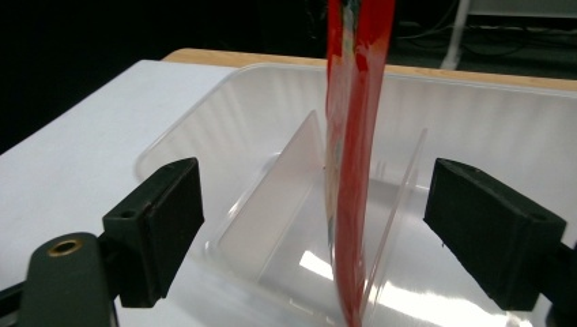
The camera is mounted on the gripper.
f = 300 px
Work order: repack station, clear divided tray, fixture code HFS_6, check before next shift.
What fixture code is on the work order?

HFS_6

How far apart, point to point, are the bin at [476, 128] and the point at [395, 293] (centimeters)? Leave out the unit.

11.5

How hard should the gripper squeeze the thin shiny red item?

gently, with light force

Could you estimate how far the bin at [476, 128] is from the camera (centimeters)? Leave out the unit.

18.4

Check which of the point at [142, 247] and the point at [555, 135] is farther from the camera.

point at [555, 135]

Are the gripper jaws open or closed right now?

open

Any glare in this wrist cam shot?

Yes, there are bright reflections on the bottom of the clear plastic tray.

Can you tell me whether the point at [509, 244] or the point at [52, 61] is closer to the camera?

point at [509, 244]

